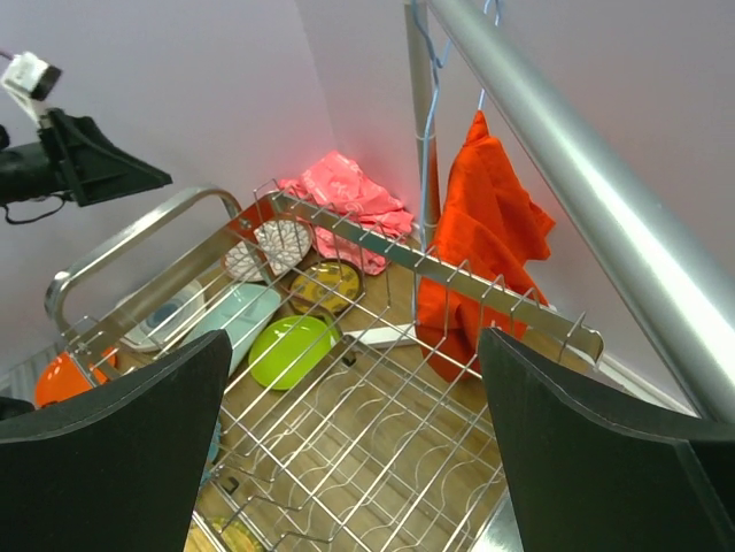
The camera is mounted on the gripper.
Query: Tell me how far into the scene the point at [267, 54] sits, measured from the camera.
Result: I'd say 88.6 centimeters.
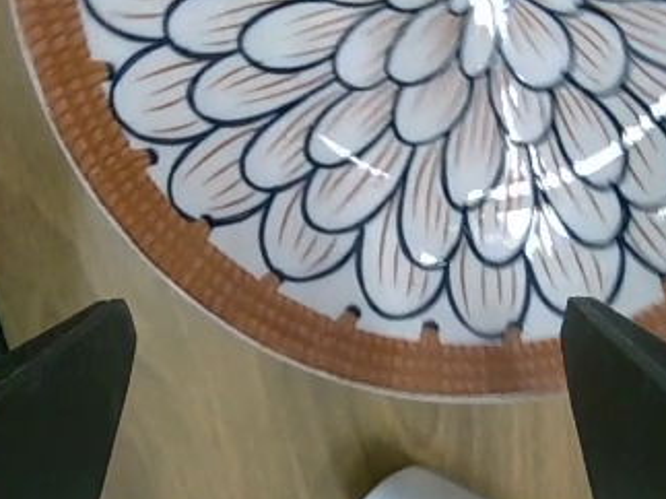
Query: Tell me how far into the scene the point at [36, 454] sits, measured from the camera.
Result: I'd say 11.2 centimeters.
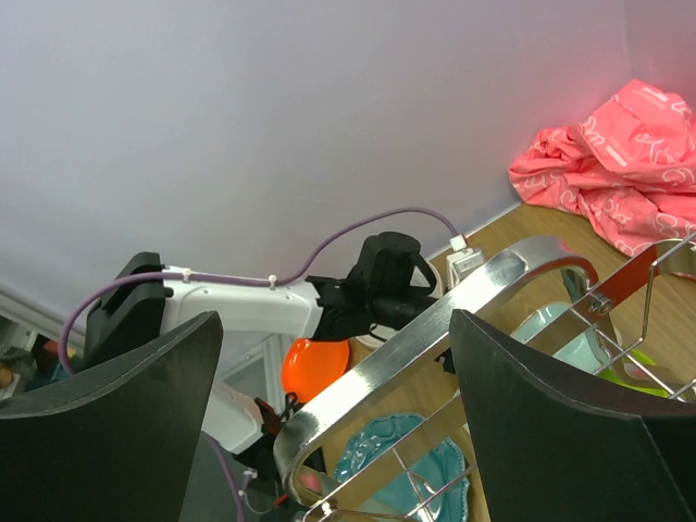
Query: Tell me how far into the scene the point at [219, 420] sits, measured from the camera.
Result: I'd say 54.9 centimeters.
